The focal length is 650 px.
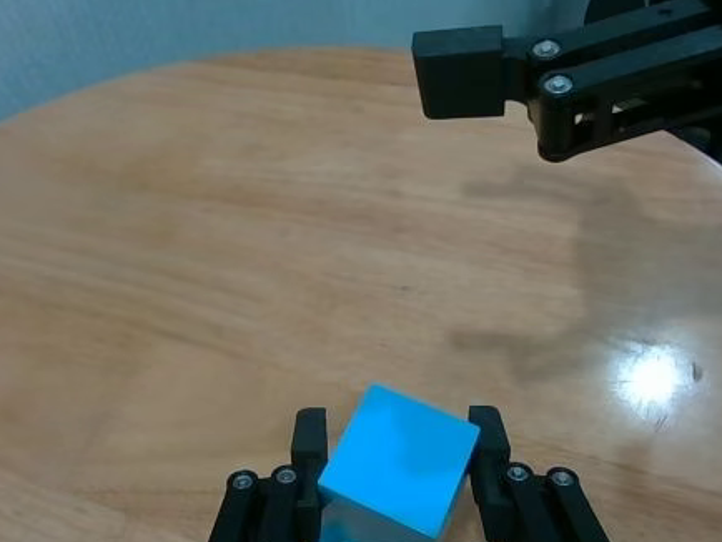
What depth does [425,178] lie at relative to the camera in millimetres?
343

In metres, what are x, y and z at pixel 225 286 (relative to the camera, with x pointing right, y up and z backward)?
(-0.065, -0.007, -0.314)

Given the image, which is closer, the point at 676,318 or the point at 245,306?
the point at 676,318

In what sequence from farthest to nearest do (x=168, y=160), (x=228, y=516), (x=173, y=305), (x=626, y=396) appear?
1. (x=168, y=160)
2. (x=173, y=305)
3. (x=626, y=396)
4. (x=228, y=516)

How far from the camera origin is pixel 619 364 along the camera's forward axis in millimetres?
268

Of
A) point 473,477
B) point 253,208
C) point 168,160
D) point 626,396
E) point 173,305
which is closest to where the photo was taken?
point 473,477

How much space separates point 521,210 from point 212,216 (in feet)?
0.522

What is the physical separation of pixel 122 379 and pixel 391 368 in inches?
4.71

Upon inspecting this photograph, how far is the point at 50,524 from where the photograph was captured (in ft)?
0.832

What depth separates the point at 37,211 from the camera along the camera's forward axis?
36.0 centimetres

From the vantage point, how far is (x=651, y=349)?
0.270 meters

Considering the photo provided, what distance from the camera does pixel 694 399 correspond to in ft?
0.839

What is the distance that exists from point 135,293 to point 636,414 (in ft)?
0.756

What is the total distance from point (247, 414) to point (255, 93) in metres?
0.213

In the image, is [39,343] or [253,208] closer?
[39,343]

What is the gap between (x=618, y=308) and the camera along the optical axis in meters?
0.284

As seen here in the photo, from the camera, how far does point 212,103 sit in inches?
15.75

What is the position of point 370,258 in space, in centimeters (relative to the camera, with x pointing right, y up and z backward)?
(0.4, 0.6, -31.5)

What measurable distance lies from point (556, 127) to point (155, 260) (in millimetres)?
252

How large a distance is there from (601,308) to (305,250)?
0.140 meters

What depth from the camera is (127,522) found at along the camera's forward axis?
251 millimetres

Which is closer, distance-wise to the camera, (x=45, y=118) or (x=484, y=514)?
(x=484, y=514)

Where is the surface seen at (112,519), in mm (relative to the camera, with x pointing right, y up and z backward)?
(-96, -96, -252)
